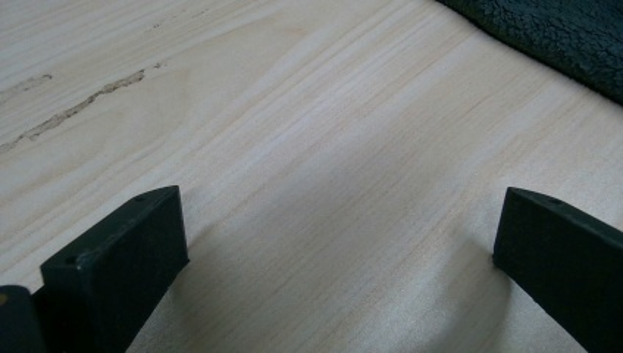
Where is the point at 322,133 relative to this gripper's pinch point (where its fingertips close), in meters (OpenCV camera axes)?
(-0.006, -0.024, 0.005)

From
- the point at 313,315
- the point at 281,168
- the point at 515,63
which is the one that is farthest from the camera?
the point at 515,63

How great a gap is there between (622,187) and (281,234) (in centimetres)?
11.7

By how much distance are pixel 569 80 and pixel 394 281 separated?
11.3 cm

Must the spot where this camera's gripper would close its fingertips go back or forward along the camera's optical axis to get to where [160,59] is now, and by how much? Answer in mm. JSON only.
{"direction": "forward", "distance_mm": 22}

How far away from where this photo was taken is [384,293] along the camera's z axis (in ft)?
0.309

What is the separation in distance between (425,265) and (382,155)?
4.0cm

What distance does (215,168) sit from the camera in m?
0.112

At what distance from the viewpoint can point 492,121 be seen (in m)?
0.121

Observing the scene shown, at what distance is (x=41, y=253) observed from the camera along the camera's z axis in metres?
0.099

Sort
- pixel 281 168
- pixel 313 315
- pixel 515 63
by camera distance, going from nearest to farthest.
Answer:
pixel 313 315 < pixel 281 168 < pixel 515 63

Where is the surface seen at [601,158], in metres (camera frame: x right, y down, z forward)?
(0.104, -0.007, 0.114)

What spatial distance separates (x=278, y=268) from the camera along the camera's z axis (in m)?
0.097

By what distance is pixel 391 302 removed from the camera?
0.093m

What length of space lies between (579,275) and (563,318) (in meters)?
0.012

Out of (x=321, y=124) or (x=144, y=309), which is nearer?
(x=144, y=309)

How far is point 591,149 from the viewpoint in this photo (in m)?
0.115

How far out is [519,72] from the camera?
0.132 metres

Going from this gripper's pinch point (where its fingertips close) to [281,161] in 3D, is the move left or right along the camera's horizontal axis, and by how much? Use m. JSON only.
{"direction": "left", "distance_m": 0.020}

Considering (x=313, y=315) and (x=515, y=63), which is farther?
(x=515, y=63)

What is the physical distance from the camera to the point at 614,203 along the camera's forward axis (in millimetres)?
106

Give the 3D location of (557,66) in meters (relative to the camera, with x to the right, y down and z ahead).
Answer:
(0.102, -0.046, 0.131)

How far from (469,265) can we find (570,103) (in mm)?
82

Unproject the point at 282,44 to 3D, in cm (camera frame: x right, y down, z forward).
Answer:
(-1.3, -5.8, 13.9)

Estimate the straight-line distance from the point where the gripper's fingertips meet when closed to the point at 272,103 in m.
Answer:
0.045

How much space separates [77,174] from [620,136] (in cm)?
19.8

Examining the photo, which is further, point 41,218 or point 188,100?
point 188,100
